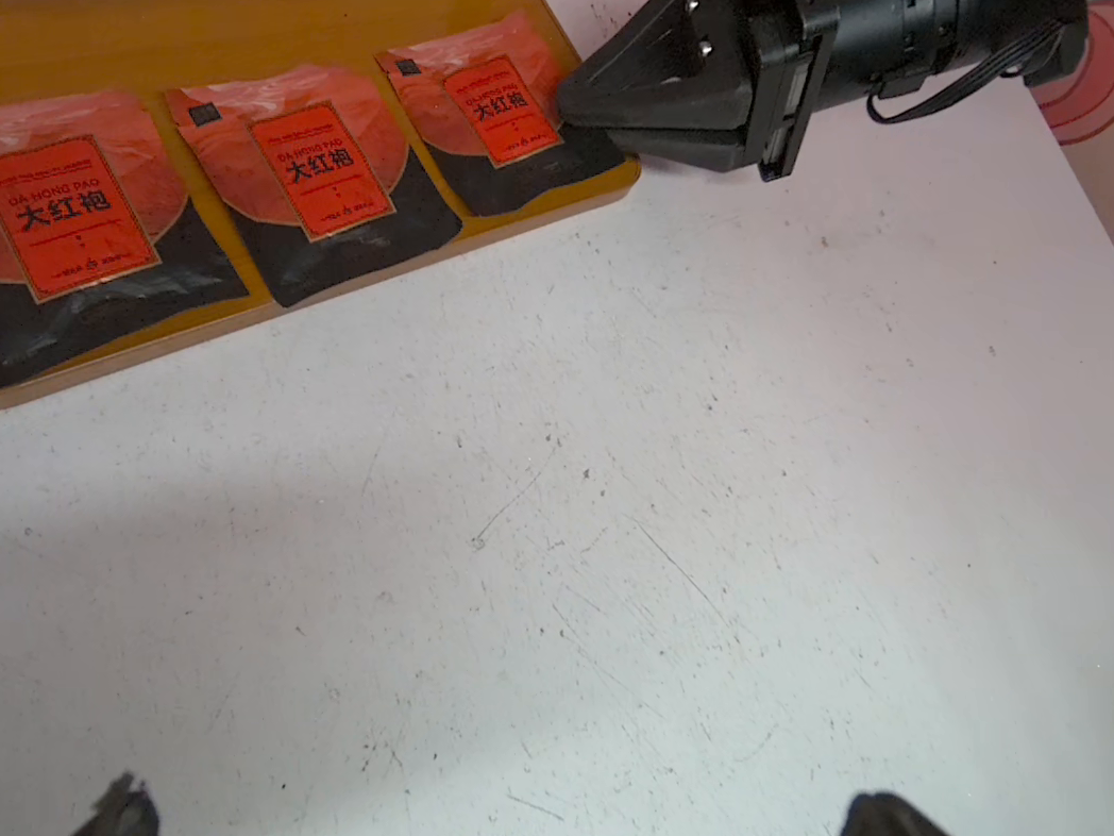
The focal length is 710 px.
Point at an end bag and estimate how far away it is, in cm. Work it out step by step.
Position in the image: (500, 114)
Edge pixels: (458, 34), (547, 192)
Apparent size = sqrt((547 - 458)^2 + (192 - 34)^2) = 181 px
Actual size ≈ 8.2 cm
Depth = focal length * actual size / apparent size = 710 * 8.2 / 181 = 32.2 cm
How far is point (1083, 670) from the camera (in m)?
0.357
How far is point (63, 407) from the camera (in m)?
0.219
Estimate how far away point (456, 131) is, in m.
0.306
